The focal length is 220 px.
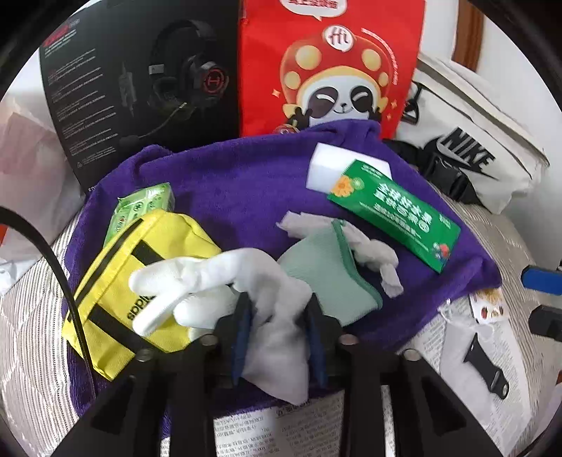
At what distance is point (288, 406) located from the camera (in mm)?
101

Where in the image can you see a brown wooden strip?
(469, 33)

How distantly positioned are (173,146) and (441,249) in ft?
0.921

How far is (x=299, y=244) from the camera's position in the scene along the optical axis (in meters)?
0.144

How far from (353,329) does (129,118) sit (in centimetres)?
26.8

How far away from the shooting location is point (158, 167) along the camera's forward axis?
0.176 meters

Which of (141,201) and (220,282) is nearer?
(220,282)

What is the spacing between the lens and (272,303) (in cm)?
10.1

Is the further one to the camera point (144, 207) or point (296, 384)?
point (144, 207)

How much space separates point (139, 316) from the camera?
0.285ft

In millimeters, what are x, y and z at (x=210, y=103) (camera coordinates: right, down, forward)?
(-68, -142, 176)

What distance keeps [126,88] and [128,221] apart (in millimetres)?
132

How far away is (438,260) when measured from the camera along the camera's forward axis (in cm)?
14.5

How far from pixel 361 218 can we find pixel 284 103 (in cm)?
14.3

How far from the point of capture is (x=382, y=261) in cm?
13.2

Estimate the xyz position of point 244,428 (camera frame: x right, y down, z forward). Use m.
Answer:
(-0.019, 0.107, 0.091)

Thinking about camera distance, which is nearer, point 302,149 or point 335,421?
point 335,421

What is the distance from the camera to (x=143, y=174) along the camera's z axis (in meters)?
0.171
